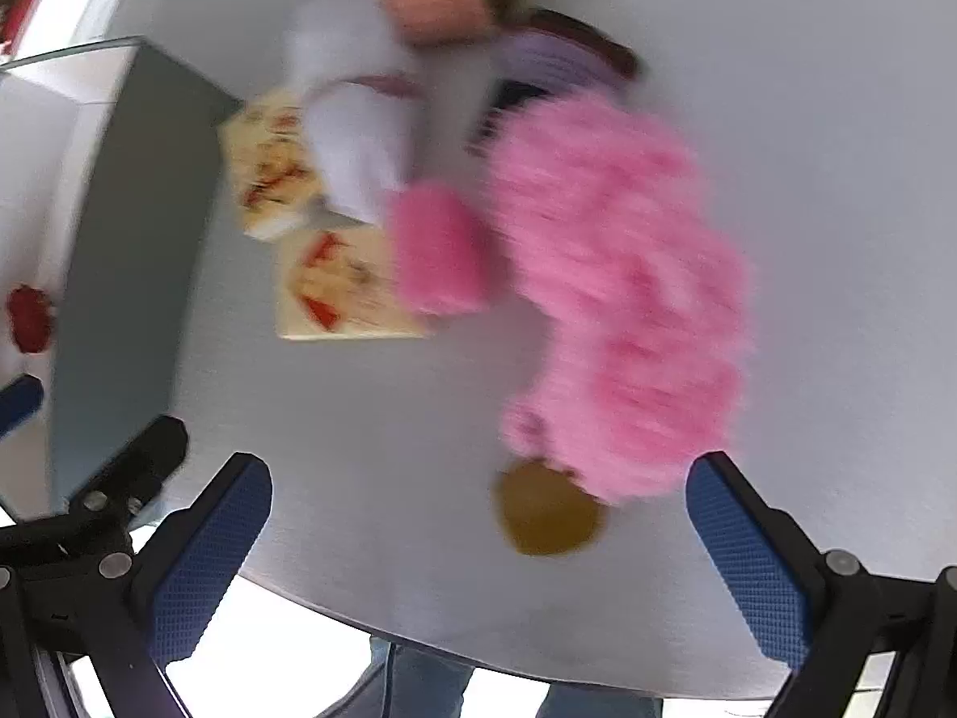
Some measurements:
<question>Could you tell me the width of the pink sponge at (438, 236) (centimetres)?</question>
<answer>3.3</answer>
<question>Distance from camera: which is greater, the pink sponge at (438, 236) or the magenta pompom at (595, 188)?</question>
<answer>pink sponge</answer>
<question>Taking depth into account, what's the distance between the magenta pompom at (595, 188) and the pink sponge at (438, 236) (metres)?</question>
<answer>0.054</answer>
